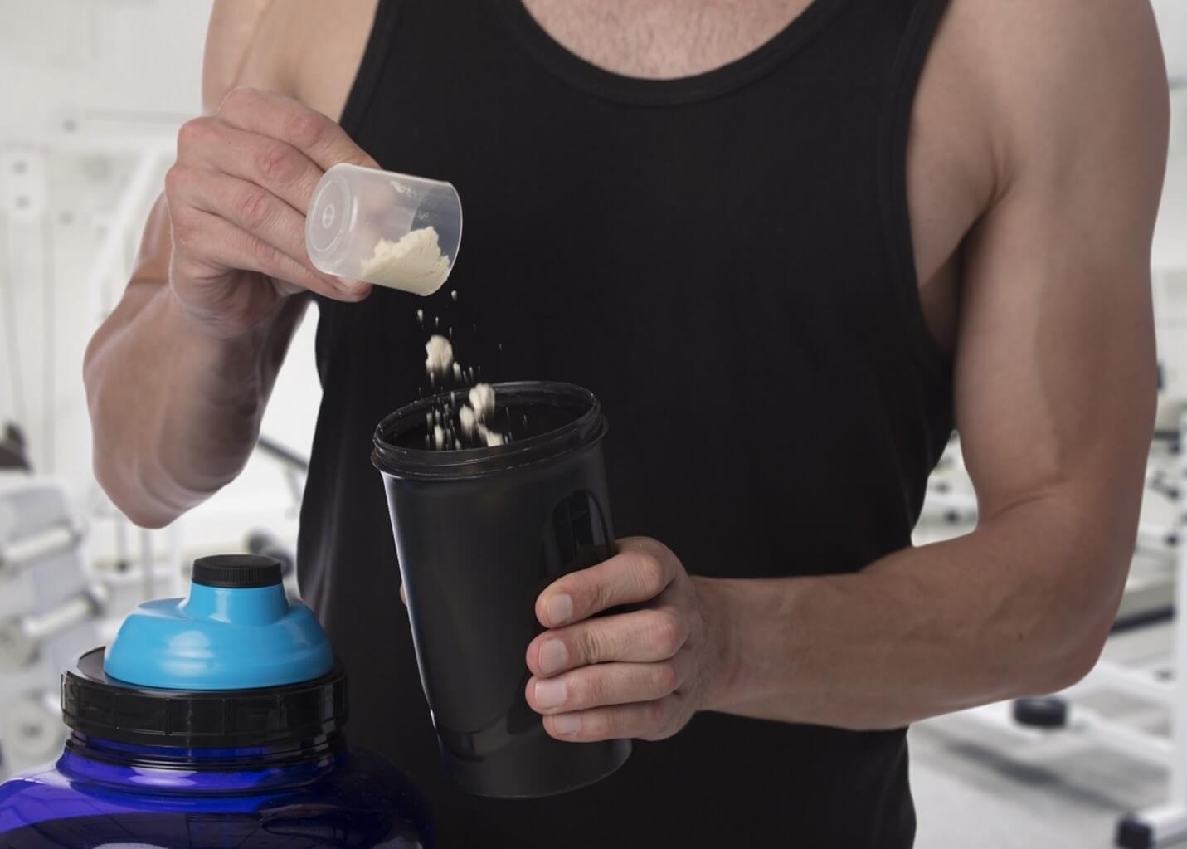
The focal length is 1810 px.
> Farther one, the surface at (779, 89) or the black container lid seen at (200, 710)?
surface at (779, 89)
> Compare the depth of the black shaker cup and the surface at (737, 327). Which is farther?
surface at (737, 327)
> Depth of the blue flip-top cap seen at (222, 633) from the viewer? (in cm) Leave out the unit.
69.0
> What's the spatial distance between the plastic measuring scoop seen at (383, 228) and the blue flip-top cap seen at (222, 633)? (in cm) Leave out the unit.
19.9
